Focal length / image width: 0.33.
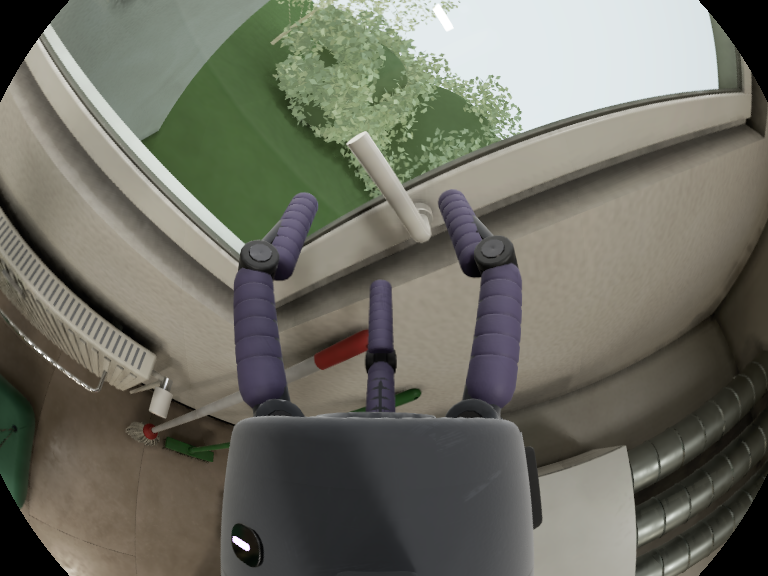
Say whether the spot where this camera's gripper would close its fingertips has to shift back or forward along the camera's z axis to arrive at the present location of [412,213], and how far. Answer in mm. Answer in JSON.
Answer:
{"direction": "forward", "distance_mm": 58}

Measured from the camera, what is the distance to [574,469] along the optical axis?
348 millimetres

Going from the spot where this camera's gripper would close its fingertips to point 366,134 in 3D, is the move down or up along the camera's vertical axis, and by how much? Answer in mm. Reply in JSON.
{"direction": "up", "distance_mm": 76}

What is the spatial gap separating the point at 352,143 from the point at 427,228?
0.09 metres

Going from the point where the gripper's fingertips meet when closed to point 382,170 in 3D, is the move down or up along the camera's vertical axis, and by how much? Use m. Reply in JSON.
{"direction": "up", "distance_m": 0.056}

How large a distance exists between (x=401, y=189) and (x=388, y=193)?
0.033 ft

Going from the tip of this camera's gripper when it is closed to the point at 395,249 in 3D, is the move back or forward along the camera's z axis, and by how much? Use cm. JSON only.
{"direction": "forward", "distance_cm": 17.0}

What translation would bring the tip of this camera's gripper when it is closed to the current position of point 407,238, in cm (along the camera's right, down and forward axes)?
(2.7, -2.9, 13.3)

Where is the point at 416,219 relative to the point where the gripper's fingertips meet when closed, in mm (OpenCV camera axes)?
(27, -30, 62)

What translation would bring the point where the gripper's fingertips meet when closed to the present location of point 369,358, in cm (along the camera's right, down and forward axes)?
(-0.5, 5.9, 0.4)

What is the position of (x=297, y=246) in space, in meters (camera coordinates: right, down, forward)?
(-0.033, -0.016, 0.093)

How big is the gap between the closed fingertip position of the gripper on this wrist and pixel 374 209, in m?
0.12

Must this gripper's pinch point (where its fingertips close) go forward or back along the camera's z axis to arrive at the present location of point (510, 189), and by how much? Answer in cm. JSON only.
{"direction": "forward", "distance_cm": 8.5}

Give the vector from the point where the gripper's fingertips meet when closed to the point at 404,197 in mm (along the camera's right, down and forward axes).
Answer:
(17, -43, 49)

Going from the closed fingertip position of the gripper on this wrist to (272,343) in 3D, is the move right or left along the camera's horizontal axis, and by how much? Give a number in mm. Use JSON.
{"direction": "left", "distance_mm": 28}

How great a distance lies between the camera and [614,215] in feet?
0.62

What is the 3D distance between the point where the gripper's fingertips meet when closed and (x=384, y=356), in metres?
0.06

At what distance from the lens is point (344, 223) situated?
0.25 m

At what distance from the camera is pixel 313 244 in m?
0.27
